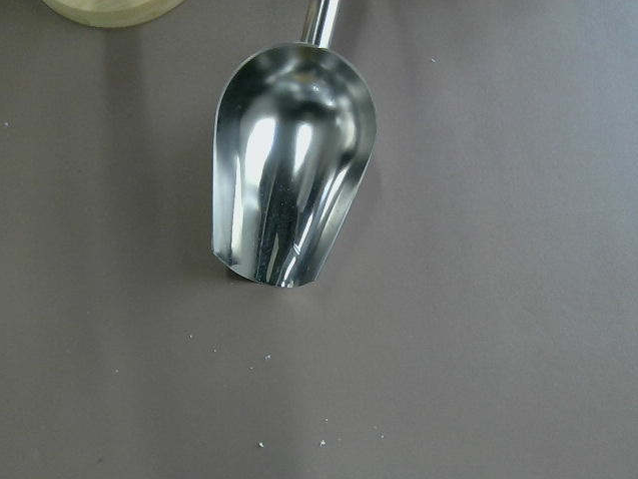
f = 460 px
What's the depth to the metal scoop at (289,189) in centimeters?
It's about 28.7 centimeters away.

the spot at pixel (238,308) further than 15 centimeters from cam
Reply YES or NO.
YES

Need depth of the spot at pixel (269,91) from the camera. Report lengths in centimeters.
Close to 28.2 centimeters.

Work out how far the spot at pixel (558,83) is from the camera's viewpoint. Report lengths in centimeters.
30.9 centimeters, roughly.

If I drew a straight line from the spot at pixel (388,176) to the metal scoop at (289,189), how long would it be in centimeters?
Looks like 6.9 centimeters.

